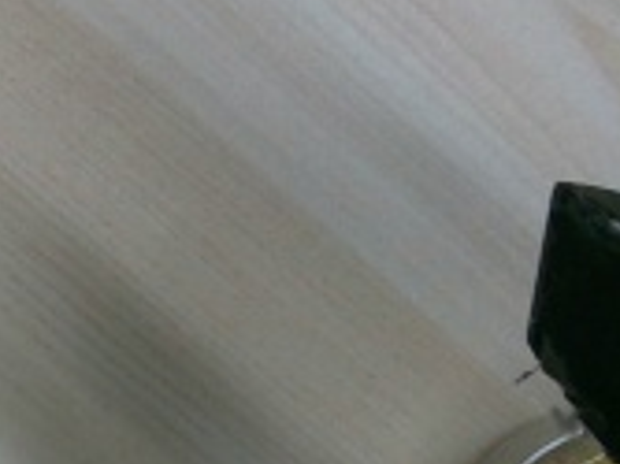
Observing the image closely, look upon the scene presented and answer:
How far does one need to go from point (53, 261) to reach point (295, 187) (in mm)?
49

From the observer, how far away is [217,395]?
156mm

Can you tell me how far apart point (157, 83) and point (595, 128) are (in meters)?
0.092

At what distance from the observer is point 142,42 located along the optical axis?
154 millimetres

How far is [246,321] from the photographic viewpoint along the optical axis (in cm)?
15.9

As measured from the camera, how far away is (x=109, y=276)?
15.1 cm

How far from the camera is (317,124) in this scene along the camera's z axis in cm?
16.5

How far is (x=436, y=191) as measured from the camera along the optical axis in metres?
0.171

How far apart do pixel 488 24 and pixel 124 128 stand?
0.079 meters

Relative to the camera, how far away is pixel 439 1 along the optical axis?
0.174 m

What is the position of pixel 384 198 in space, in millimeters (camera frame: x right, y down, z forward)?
(14, -7, 168)

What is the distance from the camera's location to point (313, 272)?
163 millimetres

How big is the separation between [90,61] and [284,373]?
2.80 inches

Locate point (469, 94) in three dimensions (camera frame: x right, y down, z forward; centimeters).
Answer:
(3.1, -2.8, 17.4)

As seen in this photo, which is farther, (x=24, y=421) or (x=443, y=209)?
(x=443, y=209)

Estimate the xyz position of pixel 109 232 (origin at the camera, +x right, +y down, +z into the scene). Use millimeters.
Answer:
(-38, 0, 151)

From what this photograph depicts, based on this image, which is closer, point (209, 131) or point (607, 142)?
point (209, 131)

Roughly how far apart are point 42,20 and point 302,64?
53mm

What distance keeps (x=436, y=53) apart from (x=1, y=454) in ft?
0.383

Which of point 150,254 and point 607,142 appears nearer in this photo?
point 150,254

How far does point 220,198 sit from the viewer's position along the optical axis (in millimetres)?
158
